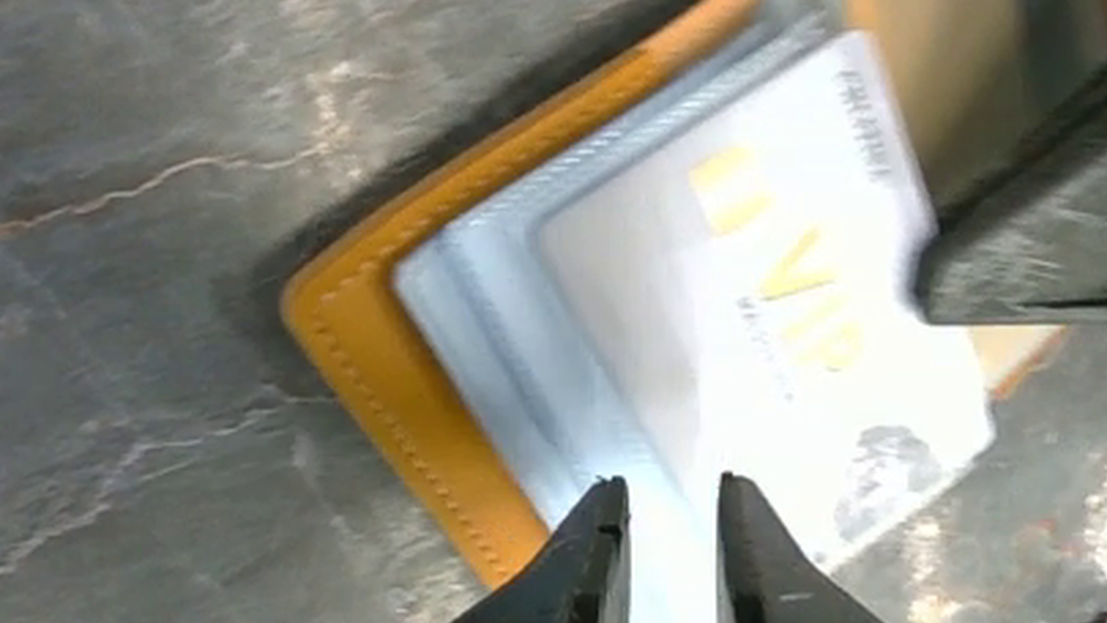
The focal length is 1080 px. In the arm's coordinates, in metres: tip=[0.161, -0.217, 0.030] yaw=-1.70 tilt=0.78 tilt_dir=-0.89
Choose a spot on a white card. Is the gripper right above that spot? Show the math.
White card: at (818, 299)
Going straight down, the gripper lands at: (617, 476)
Error right in the picture ≈ 0.033 m
Error up in the picture ≈ 0.023 m
Picture right, in the arm's axes = (cos(yaw), sin(yaw)) = (cos(-1.70), sin(-1.70)) = (-0.129, -0.992)
Picture up, in the arm's axes = (-sin(yaw), cos(yaw)) = (0.992, -0.129)
Move = error right × picture right + error up × picture up = 0.033 × (-0.129, -0.992) + 0.023 × (0.992, -0.129) = (0.019, -0.036) m
New position = tip + move = (0.161, -0.217) + (0.019, -0.036) = (0.180, -0.253) m
Distance to move = √(0.019² + (-0.036)²) = 0.041 m
Lined up (within 0.02 m)? 0.041 ≥ 0.02, so no
